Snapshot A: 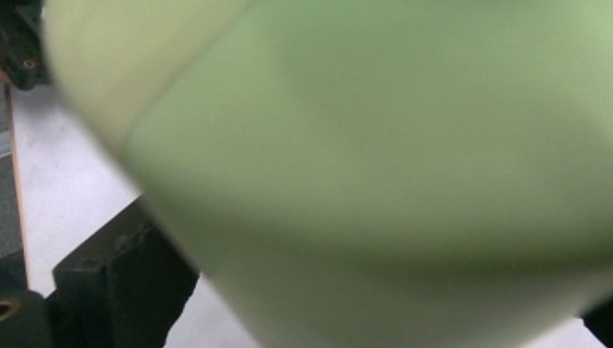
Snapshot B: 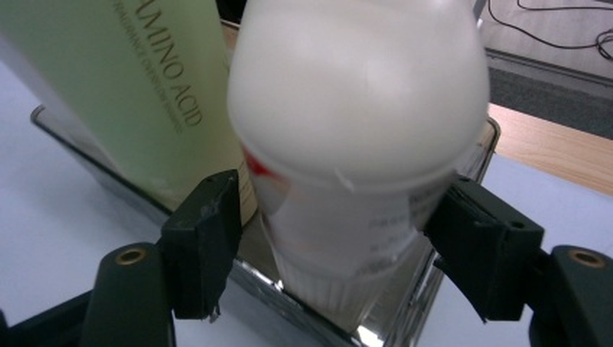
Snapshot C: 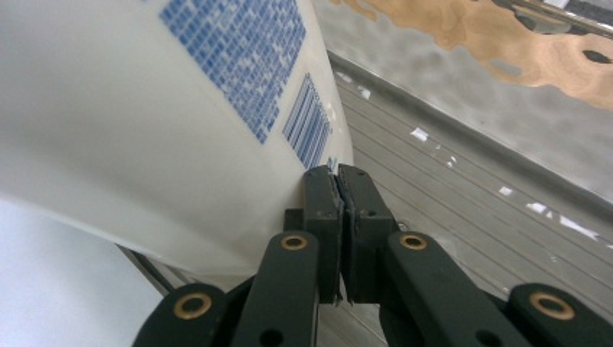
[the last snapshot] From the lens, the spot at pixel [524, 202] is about 15.7 centimeters away.
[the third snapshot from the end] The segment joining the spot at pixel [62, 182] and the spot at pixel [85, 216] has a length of 3.4 centimeters.
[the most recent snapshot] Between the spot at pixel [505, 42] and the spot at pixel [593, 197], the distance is 9.2 centimeters.
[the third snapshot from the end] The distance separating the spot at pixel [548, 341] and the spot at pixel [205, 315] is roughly 16.7 centimeters.
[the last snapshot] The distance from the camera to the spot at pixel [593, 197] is 15.4 centimeters.
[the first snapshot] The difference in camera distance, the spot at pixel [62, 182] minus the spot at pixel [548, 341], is 8.1 centimeters.
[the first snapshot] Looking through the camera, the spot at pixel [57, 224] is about 24.3 centimeters away.
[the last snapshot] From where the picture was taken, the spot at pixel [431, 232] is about 15.5 centimeters away.
